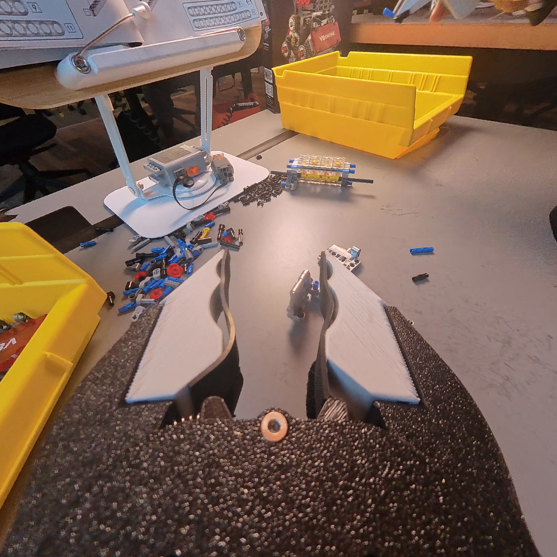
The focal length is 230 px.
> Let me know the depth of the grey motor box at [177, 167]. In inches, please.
around 13.4 inches
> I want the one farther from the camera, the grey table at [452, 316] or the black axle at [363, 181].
the black axle
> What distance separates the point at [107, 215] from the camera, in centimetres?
around 33.8 centimetres
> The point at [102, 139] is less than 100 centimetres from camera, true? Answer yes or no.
no
